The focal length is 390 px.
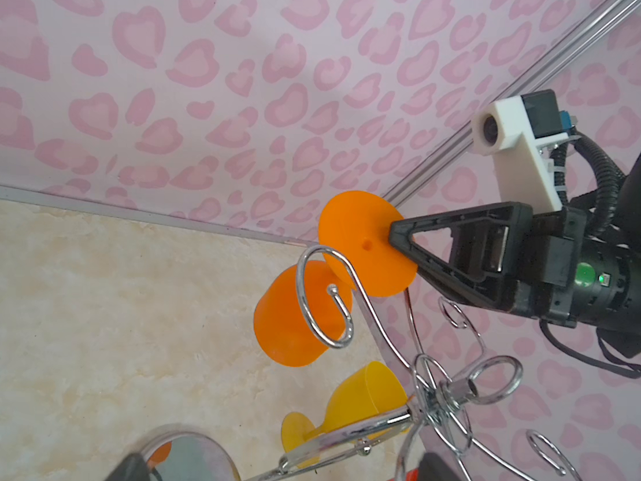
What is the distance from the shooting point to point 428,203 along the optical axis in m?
0.901

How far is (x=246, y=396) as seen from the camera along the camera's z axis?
537 millimetres

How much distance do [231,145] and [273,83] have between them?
0.112m

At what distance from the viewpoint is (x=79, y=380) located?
38.8 centimetres

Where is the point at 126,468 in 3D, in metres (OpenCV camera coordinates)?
(-0.043, 0.047, 0.080)

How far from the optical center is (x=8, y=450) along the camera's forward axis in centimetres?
31.5

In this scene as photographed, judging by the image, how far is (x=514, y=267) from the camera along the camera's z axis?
264 mm

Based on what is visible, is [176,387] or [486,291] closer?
[486,291]

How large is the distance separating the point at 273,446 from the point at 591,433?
0.544m

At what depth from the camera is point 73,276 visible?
17.65 inches

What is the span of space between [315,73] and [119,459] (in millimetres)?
516

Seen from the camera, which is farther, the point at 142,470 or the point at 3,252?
the point at 3,252

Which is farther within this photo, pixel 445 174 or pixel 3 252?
pixel 445 174

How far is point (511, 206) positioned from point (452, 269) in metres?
0.052

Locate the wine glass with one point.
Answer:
(285, 315)

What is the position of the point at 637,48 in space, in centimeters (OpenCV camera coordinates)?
(51.5, -29.4, 71.3)

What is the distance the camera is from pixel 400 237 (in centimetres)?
27.6

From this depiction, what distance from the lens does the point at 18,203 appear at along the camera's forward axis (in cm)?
44.6
